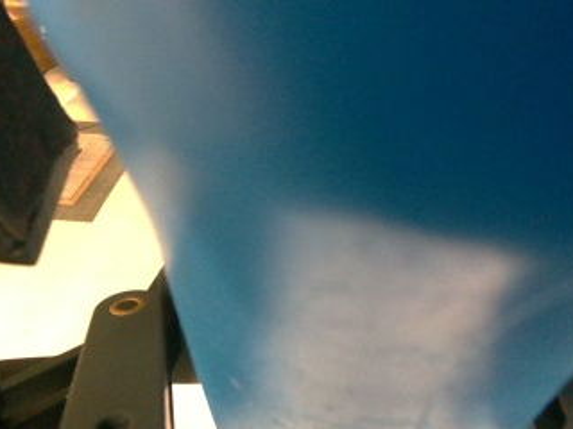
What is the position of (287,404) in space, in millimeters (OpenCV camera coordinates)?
(0, 37, 76)

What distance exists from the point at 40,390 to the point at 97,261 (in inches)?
52.06

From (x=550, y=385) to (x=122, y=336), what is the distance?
0.236 ft

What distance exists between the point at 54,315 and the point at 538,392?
50.94 inches

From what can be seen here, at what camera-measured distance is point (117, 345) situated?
0.214 feet

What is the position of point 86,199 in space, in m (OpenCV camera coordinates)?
(-0.760, -0.058, 1.479)

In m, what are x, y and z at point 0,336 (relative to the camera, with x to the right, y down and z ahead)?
(-0.792, 0.340, 1.073)

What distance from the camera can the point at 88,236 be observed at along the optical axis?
133.8cm

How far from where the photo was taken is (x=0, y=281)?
120.7 cm

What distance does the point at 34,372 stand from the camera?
67 mm

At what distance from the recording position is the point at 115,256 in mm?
1268

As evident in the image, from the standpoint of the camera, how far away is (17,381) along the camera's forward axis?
0.065m

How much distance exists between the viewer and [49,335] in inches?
42.24

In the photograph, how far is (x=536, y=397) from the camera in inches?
2.54

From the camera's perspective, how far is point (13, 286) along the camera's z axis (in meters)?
1.191
